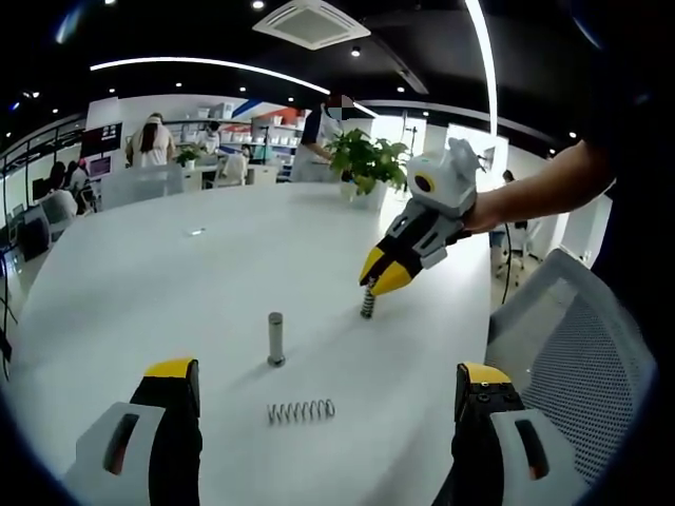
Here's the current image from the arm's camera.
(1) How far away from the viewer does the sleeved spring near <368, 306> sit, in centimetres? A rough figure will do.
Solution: 26 centimetres
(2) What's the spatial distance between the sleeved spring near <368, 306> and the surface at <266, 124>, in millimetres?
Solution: 4071 millimetres
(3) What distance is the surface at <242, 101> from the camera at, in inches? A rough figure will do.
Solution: 149 inches
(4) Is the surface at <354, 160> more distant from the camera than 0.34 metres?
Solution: yes
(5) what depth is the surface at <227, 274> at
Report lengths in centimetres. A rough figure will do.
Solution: 32 centimetres
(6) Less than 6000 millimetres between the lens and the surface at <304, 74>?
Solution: yes
